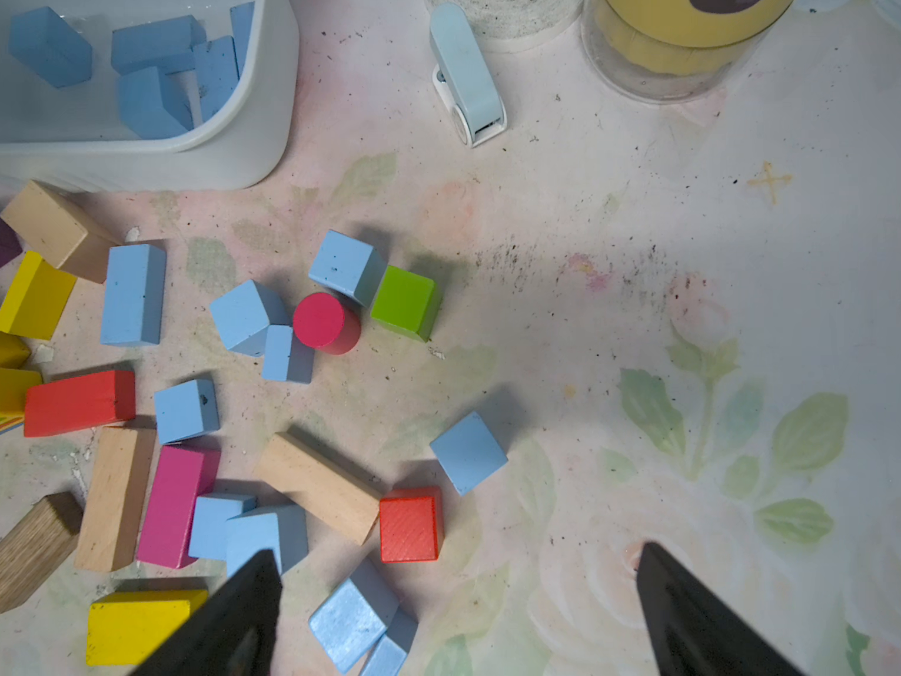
Operator: If the red cube at pixel (410, 507) is pushed straight away from the blue cube at pixel (45, 44), which way does the red cube at pixel (410, 507) slide in the image, right or left?
Robot: right
Operator: If x increases rightward in the image, is the image x of the blue cube at pixel (45, 44) minus the image x of the red cube at pixel (410, 507) positive or negative?
Robot: negative
